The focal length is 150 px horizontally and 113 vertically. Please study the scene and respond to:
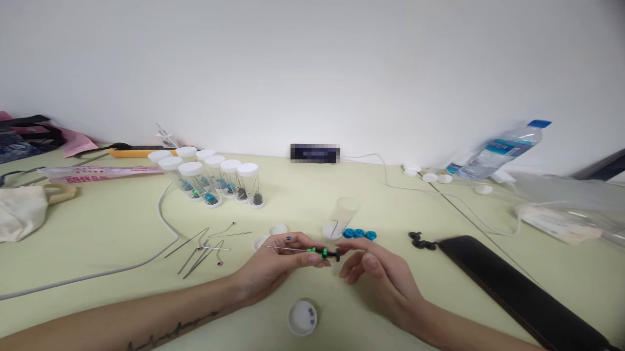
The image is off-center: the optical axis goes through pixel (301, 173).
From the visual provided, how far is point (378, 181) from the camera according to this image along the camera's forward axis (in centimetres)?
43.8

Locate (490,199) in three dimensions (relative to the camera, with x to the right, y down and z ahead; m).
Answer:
(0.500, 0.093, 0.409)

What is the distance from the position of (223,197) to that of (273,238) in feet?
0.637

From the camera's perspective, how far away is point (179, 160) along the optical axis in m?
0.272

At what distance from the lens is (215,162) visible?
0.278 metres

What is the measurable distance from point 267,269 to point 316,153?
0.408 m

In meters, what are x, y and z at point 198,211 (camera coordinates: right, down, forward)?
(-0.213, 0.104, 0.317)

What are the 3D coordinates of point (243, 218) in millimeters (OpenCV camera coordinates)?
(-117, 119, 308)

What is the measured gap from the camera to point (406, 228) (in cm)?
31.4

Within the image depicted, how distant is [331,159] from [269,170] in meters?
0.199

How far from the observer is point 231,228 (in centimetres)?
28.8

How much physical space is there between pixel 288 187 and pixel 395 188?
295 millimetres

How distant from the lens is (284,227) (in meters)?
0.290

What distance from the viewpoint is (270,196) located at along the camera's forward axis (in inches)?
14.02

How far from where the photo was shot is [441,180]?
1.493 ft

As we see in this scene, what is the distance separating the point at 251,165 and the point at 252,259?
182mm

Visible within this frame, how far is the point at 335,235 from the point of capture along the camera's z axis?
0.279 meters
